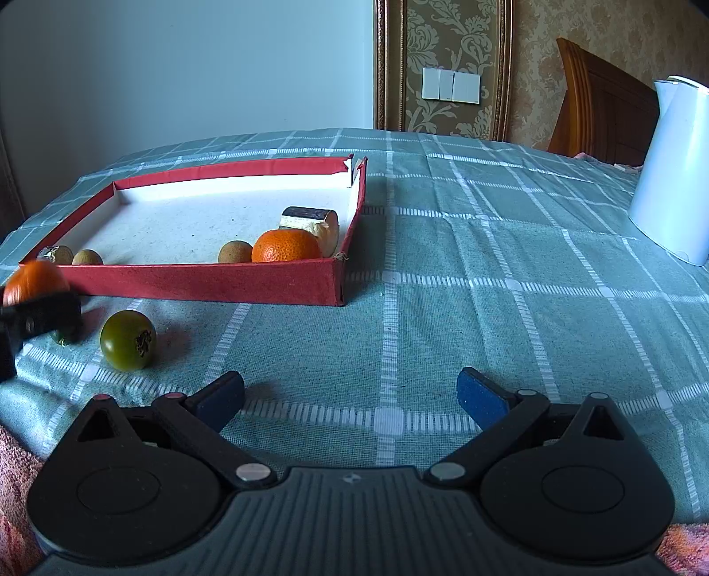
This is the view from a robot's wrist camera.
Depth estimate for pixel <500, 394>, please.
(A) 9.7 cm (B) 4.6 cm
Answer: A
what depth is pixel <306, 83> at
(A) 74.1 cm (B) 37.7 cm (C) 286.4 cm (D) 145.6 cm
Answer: A
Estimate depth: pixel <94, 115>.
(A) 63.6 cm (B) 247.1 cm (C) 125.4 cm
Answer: A
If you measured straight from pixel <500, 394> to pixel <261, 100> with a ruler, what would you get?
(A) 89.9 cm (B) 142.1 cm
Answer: A
